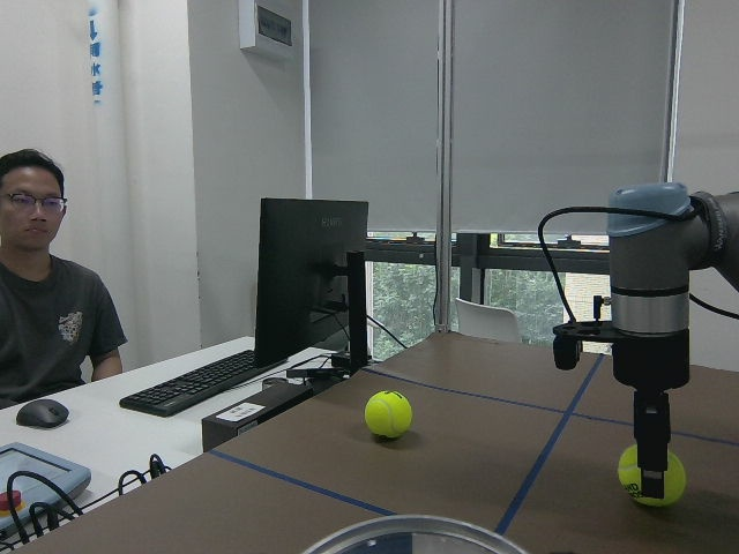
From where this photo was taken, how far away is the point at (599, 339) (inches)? 21.9
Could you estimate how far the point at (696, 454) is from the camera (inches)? 28.7
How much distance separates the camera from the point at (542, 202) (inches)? 94.1
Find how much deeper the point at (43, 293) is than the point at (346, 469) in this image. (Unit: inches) 31.1
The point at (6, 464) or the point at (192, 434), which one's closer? point at (6, 464)
